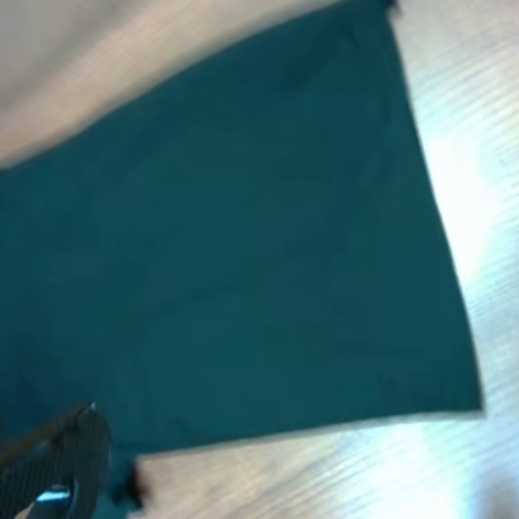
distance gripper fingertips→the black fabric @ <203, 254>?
approximately 430 millimetres
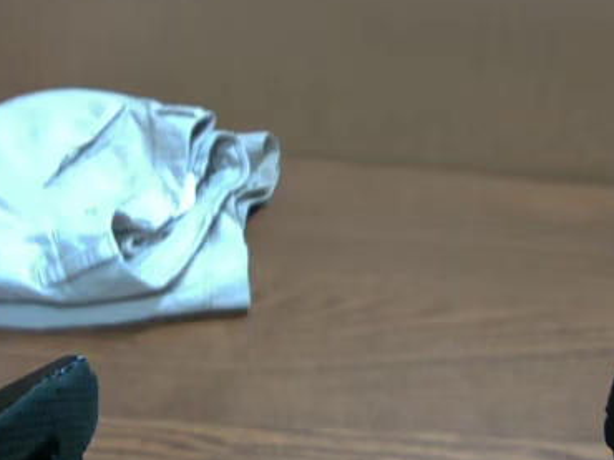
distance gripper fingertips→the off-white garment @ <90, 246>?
approximately 275 millimetres
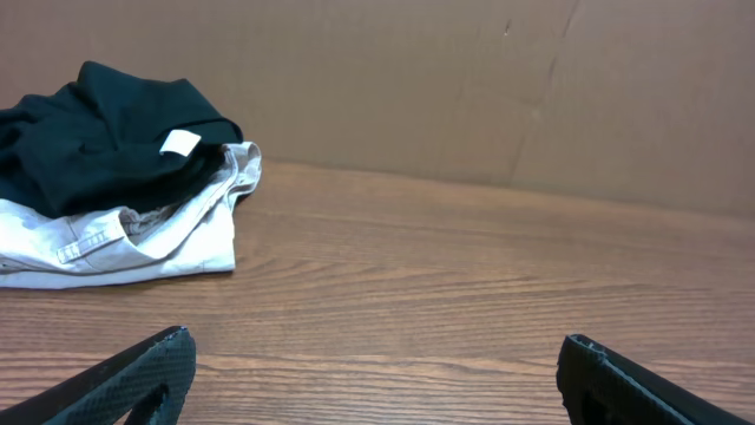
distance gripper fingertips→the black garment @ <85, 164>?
approximately 307 millimetres
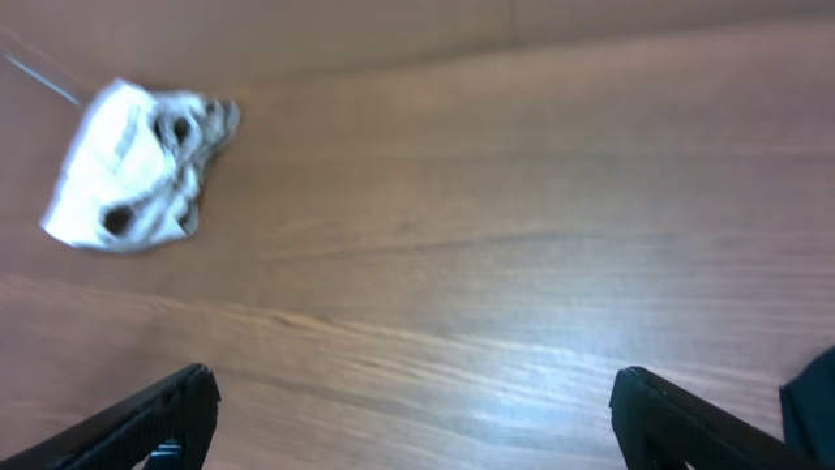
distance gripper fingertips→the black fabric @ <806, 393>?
approximately 380 millimetres
